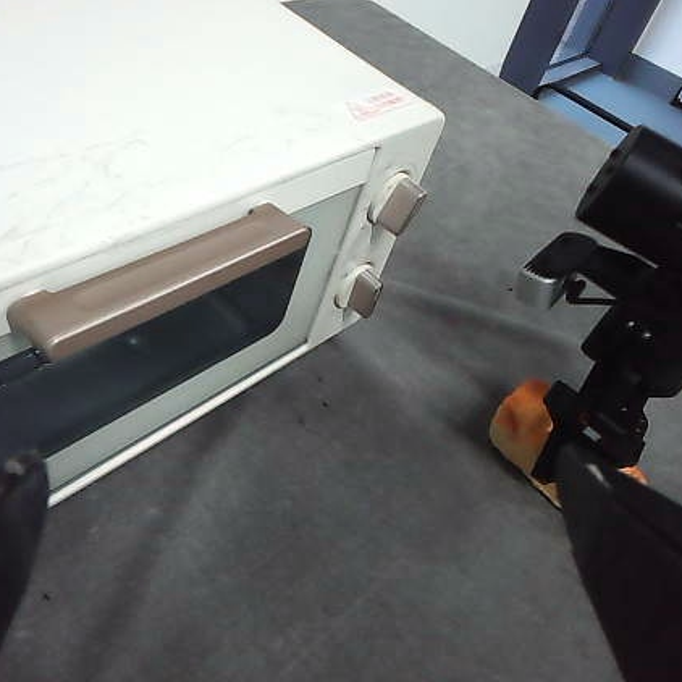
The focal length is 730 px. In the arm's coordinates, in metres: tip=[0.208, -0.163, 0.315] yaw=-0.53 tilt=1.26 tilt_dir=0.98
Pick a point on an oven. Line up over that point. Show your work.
Oven: at (67, 151)
Spot straight below the gripper: below the picture
Offset right in the picture ≈ -0.094 m
Offset up in the picture ≈ 0.216 m
Picture right, in the arm's axes = (cos(yaw), sin(yaw)) = (cos(-0.53), sin(-0.53)) = (0.863, -0.506)
Picture up, in the arm's axes = (-sin(yaw), cos(yaw)) = (0.506, 0.863)
Move = offset right × picture right + offset up × picture up = -0.094 × (0.863, -0.506) + 0.216 × (0.506, 0.863) = (0.028, 0.234) m
Target = tip + move = (0.208, -0.163) + (0.028, 0.234) = (0.236, 0.071) m
Distance to move = √(0.028² + 0.234²) = 0.236 m
Lined up before the move (within 0.02 m)? 0.236 ≥ 0.02, so no
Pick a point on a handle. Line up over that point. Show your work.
Handle: at (154, 278)
Spot straight below the gripper: below the picture
Offset right in the picture ≈ -0.047 m
Offset up in the picture ≈ 0.159 m
Picture right, in the arm's axes = (cos(yaw), sin(yaw)) = (cos(-0.53), sin(-0.53)) = (0.863, -0.506)
Picture up, in the arm's axes = (-sin(yaw), cos(yaw)) = (0.506, 0.863)
Move = offset right × picture right + offset up × picture up = -0.047 × (0.863, -0.506) + 0.159 × (0.506, 0.863) = (0.040, 0.161) m
Target = tip + move = (0.208, -0.163) + (0.040, 0.161) = (0.248, -0.002) m
Distance to move = √(0.040² + 0.161²) = 0.166 m
Lined up before the move (within 0.02 m)? 0.166 ≥ 0.02, so no
